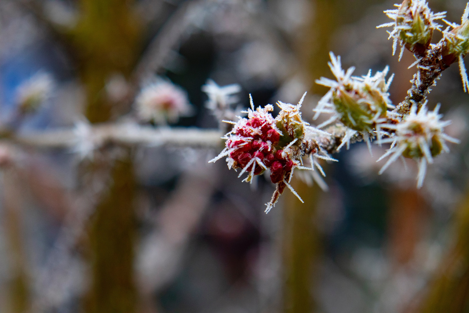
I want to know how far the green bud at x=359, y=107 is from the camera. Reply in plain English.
That's 6.2 centimetres.
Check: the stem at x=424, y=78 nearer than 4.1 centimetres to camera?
Nope.
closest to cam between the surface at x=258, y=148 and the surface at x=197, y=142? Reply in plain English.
The surface at x=258, y=148 is in front.
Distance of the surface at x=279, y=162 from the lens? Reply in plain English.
Approximately 6.5 centimetres.
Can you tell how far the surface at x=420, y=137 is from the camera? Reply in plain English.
Approximately 6.0 centimetres.
